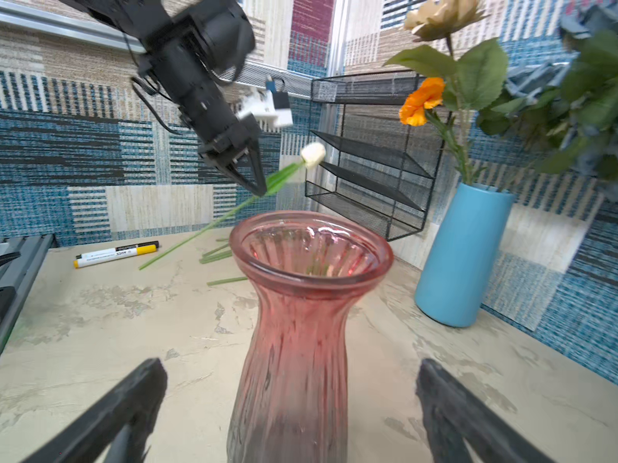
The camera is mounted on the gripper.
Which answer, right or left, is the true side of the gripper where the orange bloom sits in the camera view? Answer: Right.
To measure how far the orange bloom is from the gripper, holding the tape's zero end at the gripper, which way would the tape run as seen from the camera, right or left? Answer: Right.
